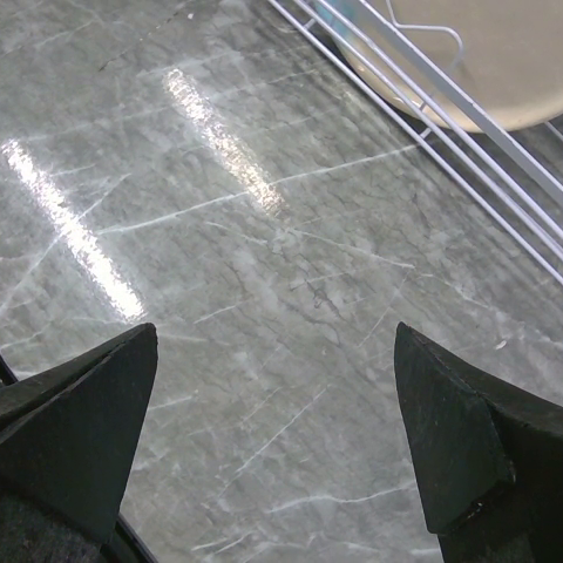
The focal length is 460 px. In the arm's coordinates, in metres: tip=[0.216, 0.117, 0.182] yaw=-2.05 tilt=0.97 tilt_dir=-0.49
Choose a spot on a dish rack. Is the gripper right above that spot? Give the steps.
Dish rack: pixel (536, 178)
Going straight down, the gripper lands at: (279, 328)
Offset right in the picture ~ 0.181 m
Offset up in the picture ~ 0.105 m
Picture right, in the arm's axes = (cos(yaw), sin(yaw)) = (cos(-2.05), sin(-2.05)) = (-0.461, -0.887)
Picture up, in the arm's axes = (-sin(yaw), cos(yaw)) = (0.887, -0.461)
Move = offset right * picture right + offset up * picture up = 0.181 * (-0.461, -0.887) + 0.105 * (0.887, -0.461) = (0.010, -0.209) m
Target = tip + move = (0.216, 0.117) + (0.010, -0.209) = (0.226, -0.092) m
Length of the move = sqrt(0.010**2 + (-0.209)**2) = 0.209 m
Lined up (within 0.02 m)? 0.209 >= 0.02, so no
